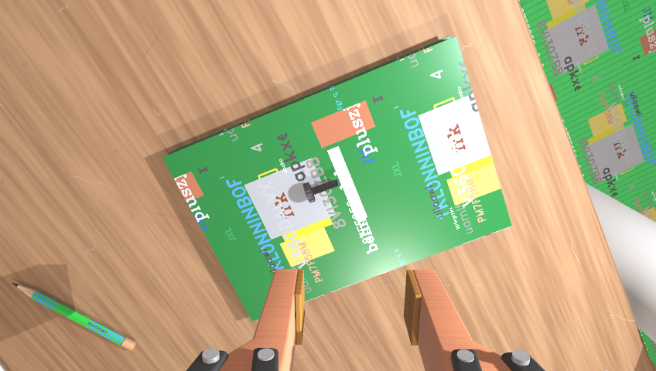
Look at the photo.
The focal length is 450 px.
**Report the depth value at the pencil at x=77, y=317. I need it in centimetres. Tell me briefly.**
The pencil at x=77, y=317 is at a depth of 36.7 centimetres.

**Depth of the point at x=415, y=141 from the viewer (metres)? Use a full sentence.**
The camera is separated from the point at x=415, y=141 by 0.317 metres.

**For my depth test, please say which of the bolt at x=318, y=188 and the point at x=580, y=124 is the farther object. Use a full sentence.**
Depth comparison of the bolt at x=318, y=188 and the point at x=580, y=124: the farther is the point at x=580, y=124.

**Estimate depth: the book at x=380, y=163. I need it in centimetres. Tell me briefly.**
The book at x=380, y=163 sits 32.2 centimetres from the camera.

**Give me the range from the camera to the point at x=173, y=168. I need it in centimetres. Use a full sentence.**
The distance from the camera to the point at x=173, y=168 is 31.9 centimetres.

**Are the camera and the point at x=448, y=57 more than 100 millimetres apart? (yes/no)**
yes

